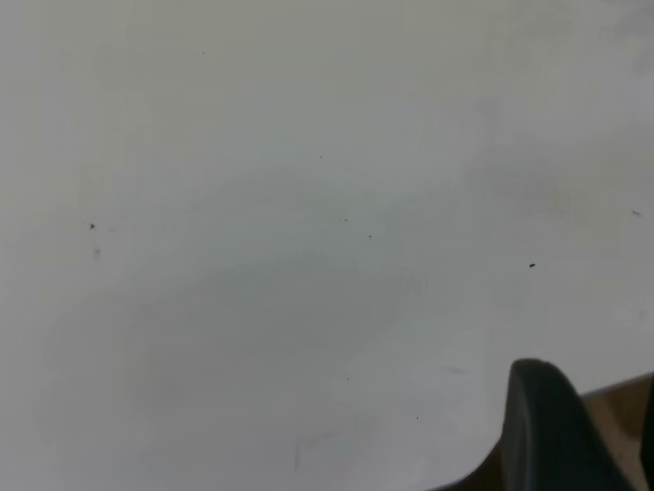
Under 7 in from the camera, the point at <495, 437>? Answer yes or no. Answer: No.
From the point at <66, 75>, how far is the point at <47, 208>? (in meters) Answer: I get 0.112 m.
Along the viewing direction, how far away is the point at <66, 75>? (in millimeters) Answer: Estimated at 526 mm.
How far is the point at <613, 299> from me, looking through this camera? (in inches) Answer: Close to 17.3 in.
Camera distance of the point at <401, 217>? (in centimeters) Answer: About 46.9 cm.
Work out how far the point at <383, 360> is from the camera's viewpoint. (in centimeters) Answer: Estimated at 42.7 cm.
